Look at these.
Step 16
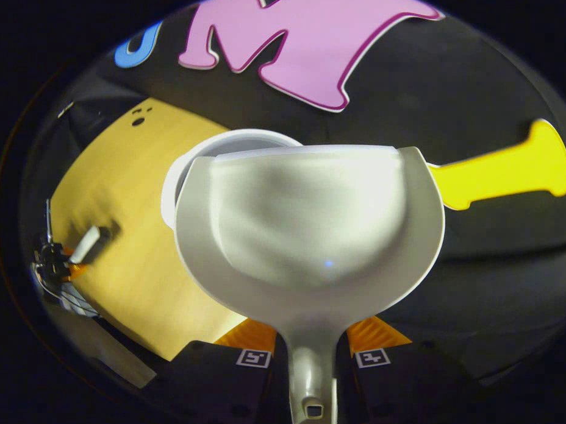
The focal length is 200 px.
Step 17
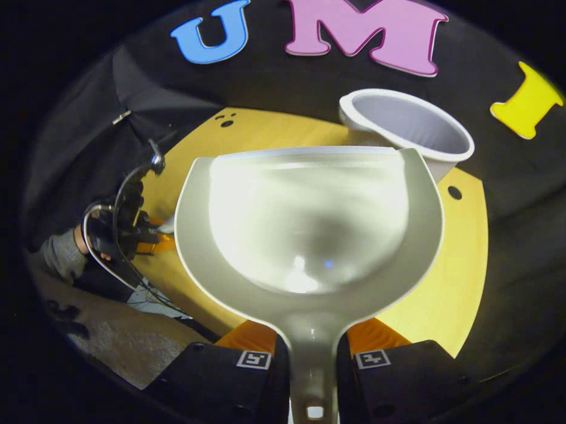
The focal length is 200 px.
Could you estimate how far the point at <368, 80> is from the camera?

approximately 333mm

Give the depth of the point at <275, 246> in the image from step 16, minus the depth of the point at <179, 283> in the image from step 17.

-215mm

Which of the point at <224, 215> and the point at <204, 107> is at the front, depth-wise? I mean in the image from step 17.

the point at <224, 215>

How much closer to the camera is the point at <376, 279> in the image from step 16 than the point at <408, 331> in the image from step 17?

122mm

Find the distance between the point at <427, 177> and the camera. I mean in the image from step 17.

approximately 130mm

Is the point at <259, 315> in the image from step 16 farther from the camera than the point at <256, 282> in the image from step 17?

no

